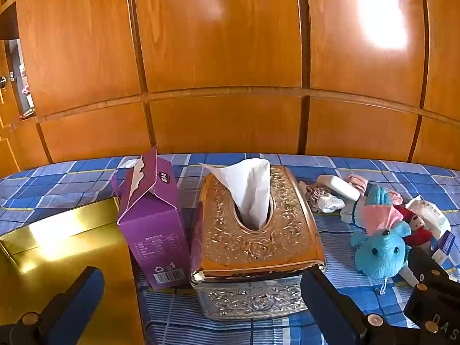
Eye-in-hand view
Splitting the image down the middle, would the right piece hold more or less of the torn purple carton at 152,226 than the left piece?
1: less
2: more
1: less
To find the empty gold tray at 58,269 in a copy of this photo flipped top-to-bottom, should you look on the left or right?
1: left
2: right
1: left
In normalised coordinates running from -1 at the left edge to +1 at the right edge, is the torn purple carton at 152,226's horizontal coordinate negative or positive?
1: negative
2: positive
1: negative
